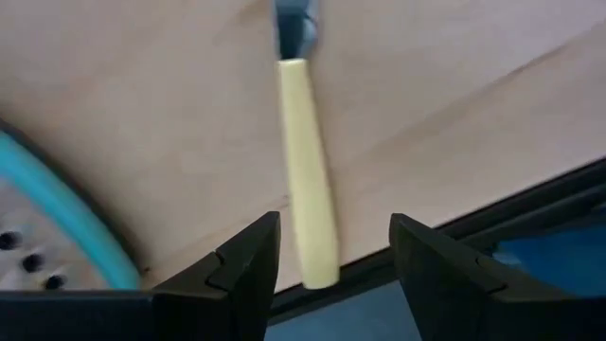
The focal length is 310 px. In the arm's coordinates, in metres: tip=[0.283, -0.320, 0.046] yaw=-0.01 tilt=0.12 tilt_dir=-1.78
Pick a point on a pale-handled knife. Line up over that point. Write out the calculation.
Pale-handled knife: pixel (308, 170)
Going straight down, the gripper lands at: (329, 190)
Offset right in the picture: about -0.009 m
Offset up in the picture: about 0.010 m
Picture right, in the arm's axes = (cos(yaw), sin(yaw)) = (cos(-0.01), sin(-0.01)) = (1.000, -0.010)
Picture up, in the arm's axes = (-sin(yaw), cos(yaw)) = (0.010, 1.000)
Move = offset right * picture right + offset up * picture up = -0.009 * (1.000, -0.010) + 0.010 * (0.010, 1.000) = (-0.009, 0.010) m
New position = tip + move = (0.283, -0.320) + (-0.009, 0.010) = (0.274, -0.310) m
Length of the move = sqrt((-0.009)^2 + 0.010^2) = 0.013 m
Lined up to begin with (within 0.02 m)? 0.013 < 0.02, so yes
